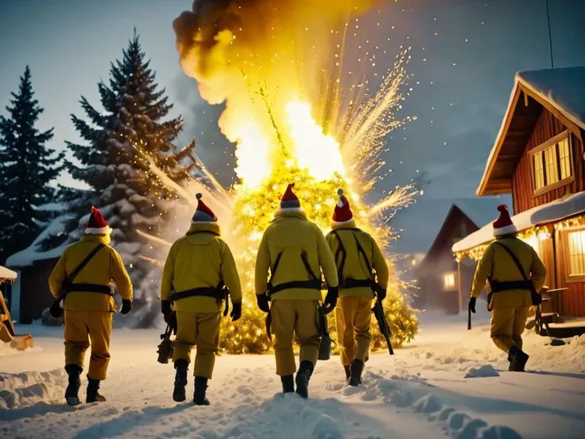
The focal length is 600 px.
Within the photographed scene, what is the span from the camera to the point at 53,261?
1248 inches

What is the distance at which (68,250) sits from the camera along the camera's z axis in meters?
7.03

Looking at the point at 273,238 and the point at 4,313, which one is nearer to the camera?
the point at 273,238

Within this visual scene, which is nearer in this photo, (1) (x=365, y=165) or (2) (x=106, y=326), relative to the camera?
(2) (x=106, y=326)

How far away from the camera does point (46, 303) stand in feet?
104

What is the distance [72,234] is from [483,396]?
26892mm

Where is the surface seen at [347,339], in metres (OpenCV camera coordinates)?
(0.68, 1.48, 7.34)

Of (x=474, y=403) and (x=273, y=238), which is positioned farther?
(x=273, y=238)

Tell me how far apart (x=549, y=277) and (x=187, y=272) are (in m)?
11.1

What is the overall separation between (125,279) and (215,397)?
1747mm

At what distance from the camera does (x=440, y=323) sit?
29.0 metres

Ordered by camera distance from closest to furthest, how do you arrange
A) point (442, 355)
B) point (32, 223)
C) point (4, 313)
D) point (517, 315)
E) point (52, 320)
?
point (517, 315), point (442, 355), point (4, 313), point (52, 320), point (32, 223)

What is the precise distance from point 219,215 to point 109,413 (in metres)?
13.0

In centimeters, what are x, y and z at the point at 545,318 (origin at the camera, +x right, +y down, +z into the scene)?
(509, 199, 1204)

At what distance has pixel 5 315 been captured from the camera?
1652 cm

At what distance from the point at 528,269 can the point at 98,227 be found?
575 centimetres

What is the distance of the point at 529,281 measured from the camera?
26.9 ft

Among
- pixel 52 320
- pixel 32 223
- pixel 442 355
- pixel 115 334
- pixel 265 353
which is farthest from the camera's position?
pixel 32 223

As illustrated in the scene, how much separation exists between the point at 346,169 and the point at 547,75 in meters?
5.63

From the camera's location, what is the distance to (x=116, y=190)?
92.9 feet

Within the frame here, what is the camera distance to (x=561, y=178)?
14797mm

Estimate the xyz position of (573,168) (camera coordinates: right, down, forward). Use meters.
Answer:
(6.59, -1.20, 14.04)

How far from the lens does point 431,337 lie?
1789 cm
